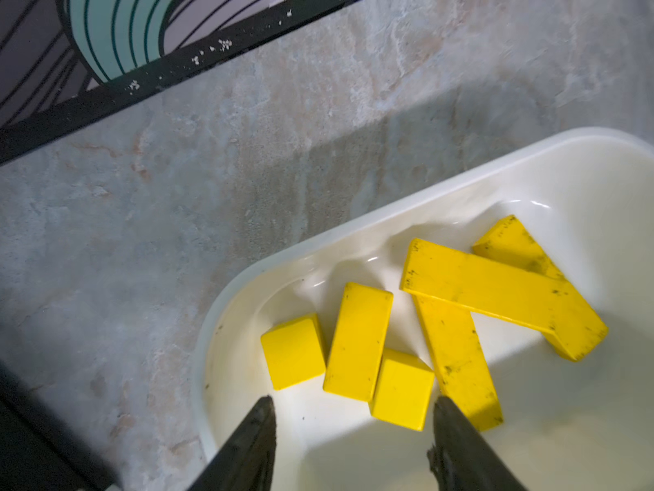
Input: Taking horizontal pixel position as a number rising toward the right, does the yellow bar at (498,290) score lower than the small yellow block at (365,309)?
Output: no
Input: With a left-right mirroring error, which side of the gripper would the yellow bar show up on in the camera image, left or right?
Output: left
